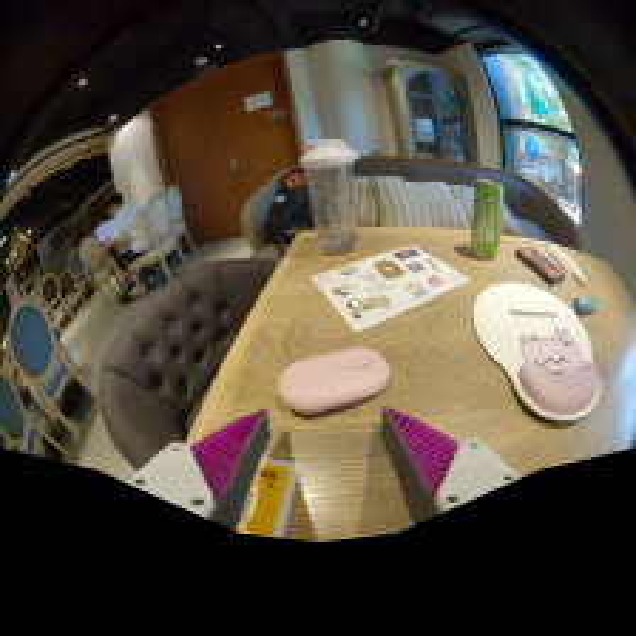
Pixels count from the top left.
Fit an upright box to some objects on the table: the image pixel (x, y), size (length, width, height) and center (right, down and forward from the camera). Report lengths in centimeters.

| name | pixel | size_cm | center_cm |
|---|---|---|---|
| pink computer mouse | [330, 381] | [10.1, 5.6, 2.2] | [1.5, 6.2, 23.1] |

